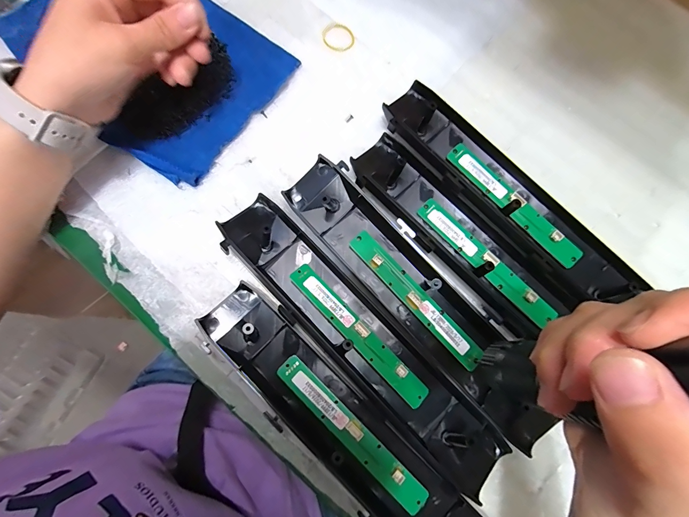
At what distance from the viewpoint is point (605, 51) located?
0.344 metres

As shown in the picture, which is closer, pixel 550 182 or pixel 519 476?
pixel 519 476

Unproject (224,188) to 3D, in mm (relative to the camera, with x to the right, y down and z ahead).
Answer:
(-106, -62, 303)

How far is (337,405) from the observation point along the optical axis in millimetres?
256

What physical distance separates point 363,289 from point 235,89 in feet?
0.718

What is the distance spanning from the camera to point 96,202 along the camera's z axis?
29.5 centimetres

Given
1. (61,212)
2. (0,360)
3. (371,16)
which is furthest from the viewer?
(0,360)

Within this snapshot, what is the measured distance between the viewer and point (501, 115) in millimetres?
323

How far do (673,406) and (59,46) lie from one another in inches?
13.12

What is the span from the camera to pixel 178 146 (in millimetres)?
308

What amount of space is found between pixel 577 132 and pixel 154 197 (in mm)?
391

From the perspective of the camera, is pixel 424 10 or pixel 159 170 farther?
pixel 424 10

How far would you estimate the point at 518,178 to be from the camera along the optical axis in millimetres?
306

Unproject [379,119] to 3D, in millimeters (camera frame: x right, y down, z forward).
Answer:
(32, -127, 313)

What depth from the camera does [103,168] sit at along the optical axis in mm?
308

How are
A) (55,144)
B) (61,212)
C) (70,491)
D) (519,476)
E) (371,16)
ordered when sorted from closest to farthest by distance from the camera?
(70,491)
(55,144)
(519,476)
(61,212)
(371,16)

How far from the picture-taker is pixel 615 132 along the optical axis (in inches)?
12.75

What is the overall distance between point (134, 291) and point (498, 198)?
317 millimetres

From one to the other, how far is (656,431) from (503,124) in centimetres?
29.6

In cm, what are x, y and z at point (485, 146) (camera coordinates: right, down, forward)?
(12.8, -10.2, 31.2)

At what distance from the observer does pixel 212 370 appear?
274 mm

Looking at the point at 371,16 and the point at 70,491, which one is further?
the point at 371,16

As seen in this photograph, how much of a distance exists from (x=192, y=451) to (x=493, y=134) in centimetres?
41.4
